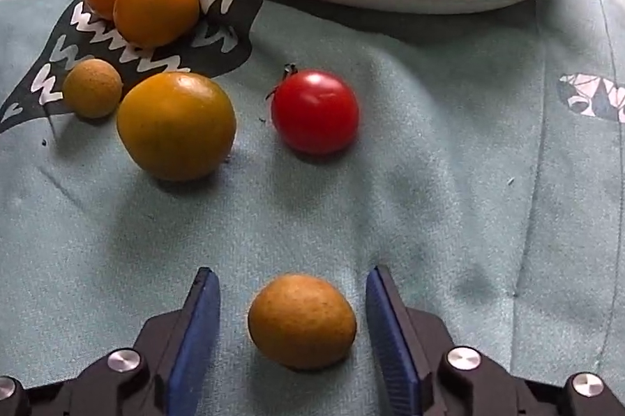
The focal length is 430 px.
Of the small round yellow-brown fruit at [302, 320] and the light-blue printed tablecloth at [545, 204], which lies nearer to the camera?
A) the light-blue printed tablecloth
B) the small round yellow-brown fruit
B
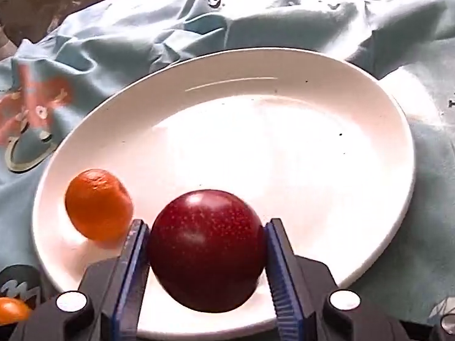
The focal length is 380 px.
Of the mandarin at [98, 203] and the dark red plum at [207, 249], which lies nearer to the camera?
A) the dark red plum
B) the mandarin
A
